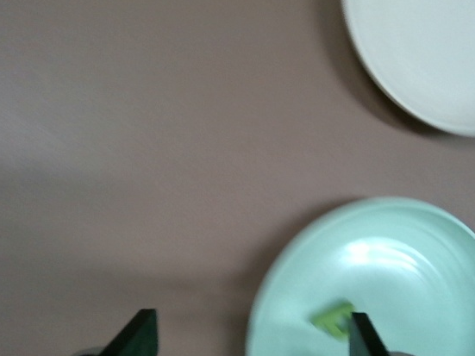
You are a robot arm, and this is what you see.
Operator: Seen through the front of a slide of this image, which side holds the plate near (396, 259), right or left?
Robot: Right.
Operator: Which way should the gripper drift, left or right, to steer clear of the plate near (396, 259)?
Robot: Left.
